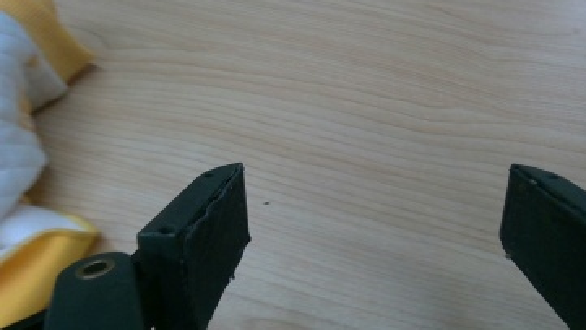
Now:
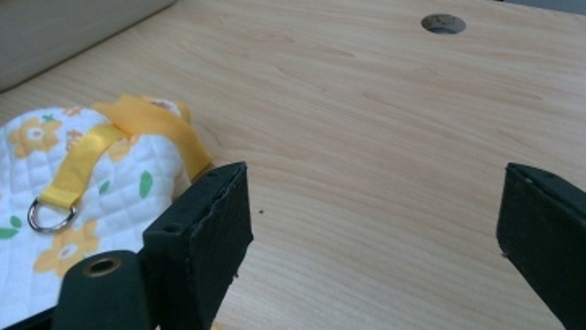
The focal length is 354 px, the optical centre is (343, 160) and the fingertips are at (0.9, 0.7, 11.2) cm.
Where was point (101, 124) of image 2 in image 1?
out of view
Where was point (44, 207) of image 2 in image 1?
out of view
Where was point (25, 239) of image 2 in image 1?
out of view
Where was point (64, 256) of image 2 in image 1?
out of view
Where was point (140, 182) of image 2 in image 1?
out of view
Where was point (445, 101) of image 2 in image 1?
out of view
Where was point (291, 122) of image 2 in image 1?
[192, 18]
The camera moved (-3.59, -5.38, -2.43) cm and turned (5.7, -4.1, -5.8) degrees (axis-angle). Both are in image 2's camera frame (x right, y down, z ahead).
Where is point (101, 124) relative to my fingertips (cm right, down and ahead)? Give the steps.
Match in image 1: out of view, so can't triangulate
Estimated depth ≈ 20.5 cm
Right of the camera ≈ -14.2 cm
Down from the camera ≈ -2.1 cm
Offset = (right, down, depth) − fingertips = (-14.2, -2.1, 20.5) − (0.9, 0.7, 11.2) = (-15.1, -2.8, 9.3) cm
Between the fingers? no
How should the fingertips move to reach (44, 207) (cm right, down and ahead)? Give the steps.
Match in image 1: out of view, so can't triangulate
Estimated depth ≈ 18.4 cm
Right of the camera ≈ -15.7 cm
Down from the camera ≈ 2.5 cm
Offset = (right, down, depth) − fingertips = (-15.7, 2.5, 18.4) − (0.9, 0.7, 11.2) = (-16.6, 1.8, 7.2) cm
Between the fingers? no
